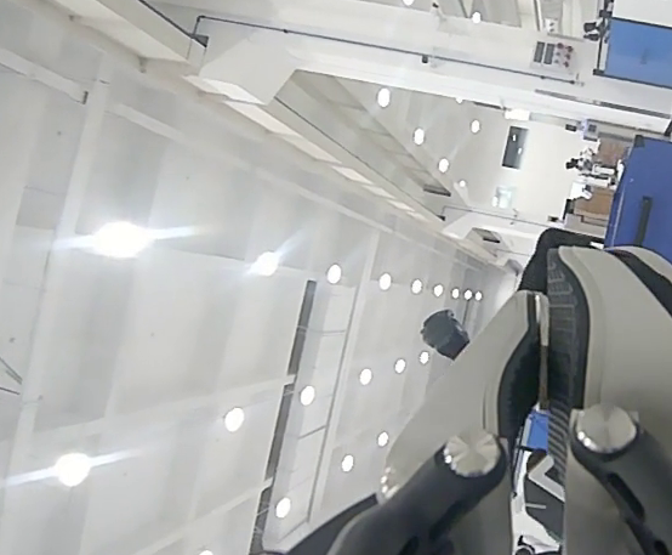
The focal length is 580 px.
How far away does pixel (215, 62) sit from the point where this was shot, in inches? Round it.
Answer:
The estimated depth of pixel (215, 62) from the camera is 151 in.
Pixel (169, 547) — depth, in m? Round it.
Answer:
Measured from the camera, pixel (169, 547) is 4.67 m away.
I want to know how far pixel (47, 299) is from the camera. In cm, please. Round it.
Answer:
Measured from the camera, pixel (47, 299) is 361 cm away.
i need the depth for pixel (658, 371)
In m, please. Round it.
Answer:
From the viewpoint of this photo, pixel (658, 371) is 0.08 m away.
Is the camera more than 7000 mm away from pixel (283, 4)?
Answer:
No
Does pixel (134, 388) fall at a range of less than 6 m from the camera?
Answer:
Yes
